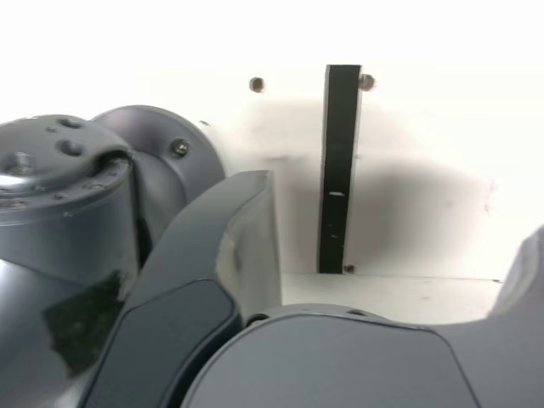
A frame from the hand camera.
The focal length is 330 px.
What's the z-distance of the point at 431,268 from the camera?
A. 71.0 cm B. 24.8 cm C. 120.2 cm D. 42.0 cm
B
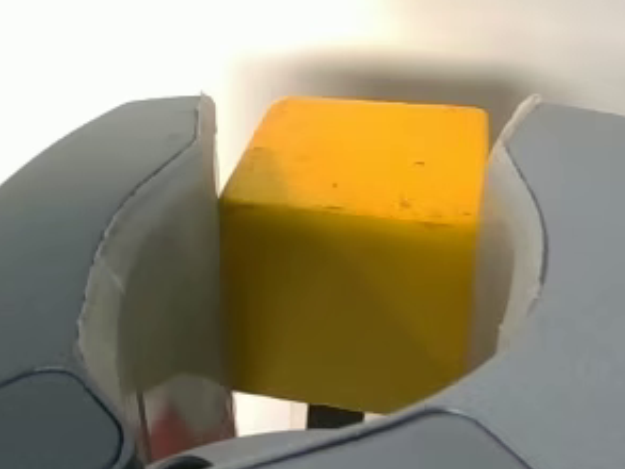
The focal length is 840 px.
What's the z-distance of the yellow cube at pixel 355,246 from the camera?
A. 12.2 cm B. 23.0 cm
A
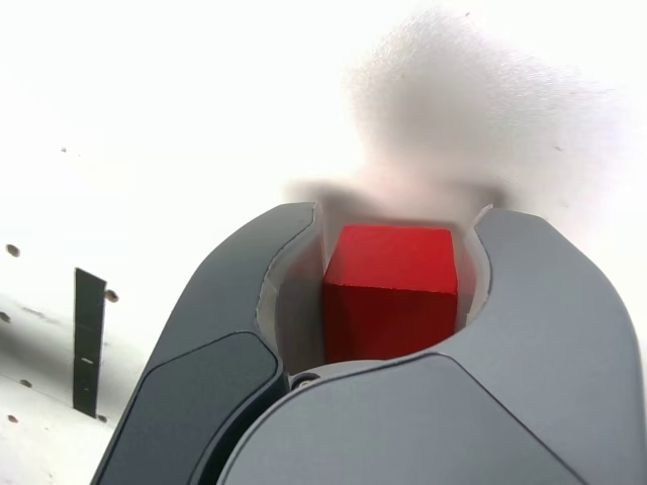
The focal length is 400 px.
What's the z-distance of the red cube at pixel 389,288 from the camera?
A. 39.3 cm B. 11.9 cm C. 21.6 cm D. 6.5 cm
B
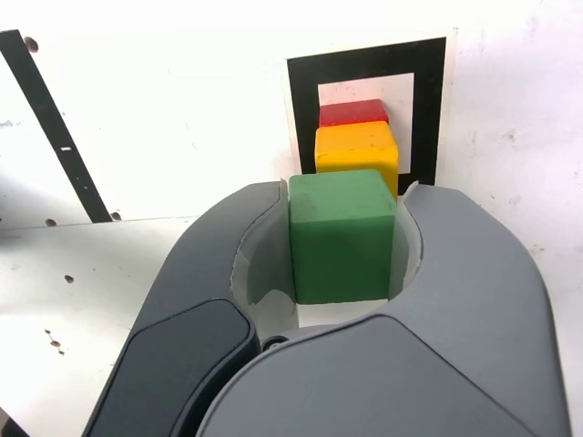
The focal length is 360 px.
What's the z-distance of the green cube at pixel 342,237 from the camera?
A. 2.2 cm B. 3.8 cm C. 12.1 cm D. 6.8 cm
C
